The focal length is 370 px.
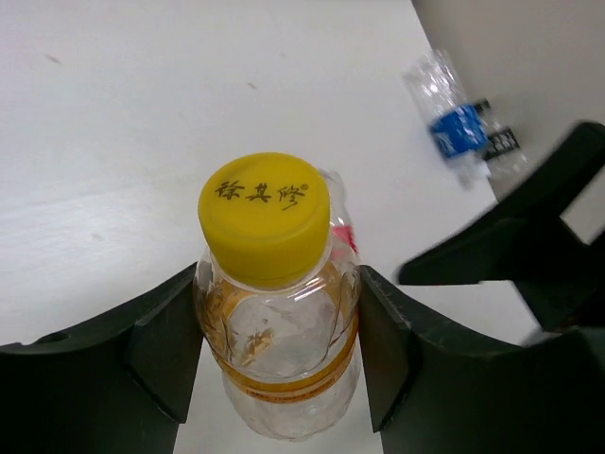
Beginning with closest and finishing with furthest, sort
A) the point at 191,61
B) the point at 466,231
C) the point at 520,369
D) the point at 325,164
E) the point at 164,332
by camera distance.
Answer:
1. the point at 520,369
2. the point at 164,332
3. the point at 466,231
4. the point at 191,61
5. the point at 325,164

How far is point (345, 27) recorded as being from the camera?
55.4 centimetres

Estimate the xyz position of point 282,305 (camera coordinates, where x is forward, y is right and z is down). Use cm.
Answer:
(11.2, -0.4, 2.3)

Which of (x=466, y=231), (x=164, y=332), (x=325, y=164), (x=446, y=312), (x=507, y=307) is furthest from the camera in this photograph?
(x=507, y=307)

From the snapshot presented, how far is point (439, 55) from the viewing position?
65.4 cm

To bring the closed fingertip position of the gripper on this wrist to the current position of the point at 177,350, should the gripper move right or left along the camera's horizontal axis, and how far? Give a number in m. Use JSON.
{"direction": "left", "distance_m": 0.030}

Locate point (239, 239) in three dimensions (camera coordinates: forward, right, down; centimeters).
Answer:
(9.5, -1.4, 0.2)

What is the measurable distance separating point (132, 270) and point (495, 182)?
2.002 feet

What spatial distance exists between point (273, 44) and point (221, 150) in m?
0.176

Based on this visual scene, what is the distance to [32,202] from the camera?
31.6 cm

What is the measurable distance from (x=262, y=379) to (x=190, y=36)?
423 millimetres

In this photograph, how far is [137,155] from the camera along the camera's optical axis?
368 millimetres

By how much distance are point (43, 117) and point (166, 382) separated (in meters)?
0.335

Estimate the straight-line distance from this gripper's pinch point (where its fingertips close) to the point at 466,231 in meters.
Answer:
0.120

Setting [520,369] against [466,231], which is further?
[466,231]

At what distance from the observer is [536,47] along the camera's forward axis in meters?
0.578

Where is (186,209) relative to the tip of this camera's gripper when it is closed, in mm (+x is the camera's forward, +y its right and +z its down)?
(230, -106, -38)

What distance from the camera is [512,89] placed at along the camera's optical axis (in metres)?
0.627

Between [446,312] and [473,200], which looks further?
[473,200]

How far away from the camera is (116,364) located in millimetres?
75

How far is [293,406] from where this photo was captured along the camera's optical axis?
13.8 centimetres

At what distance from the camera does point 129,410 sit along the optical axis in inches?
3.17

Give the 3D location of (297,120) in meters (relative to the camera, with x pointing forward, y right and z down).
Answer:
(0.472, 0.002, -0.140)

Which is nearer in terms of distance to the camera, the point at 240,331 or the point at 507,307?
the point at 240,331

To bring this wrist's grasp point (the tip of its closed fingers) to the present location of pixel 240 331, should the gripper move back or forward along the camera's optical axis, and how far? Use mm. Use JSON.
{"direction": "back", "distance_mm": 35}

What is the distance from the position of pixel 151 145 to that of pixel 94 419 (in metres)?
0.348

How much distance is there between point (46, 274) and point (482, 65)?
0.717 m
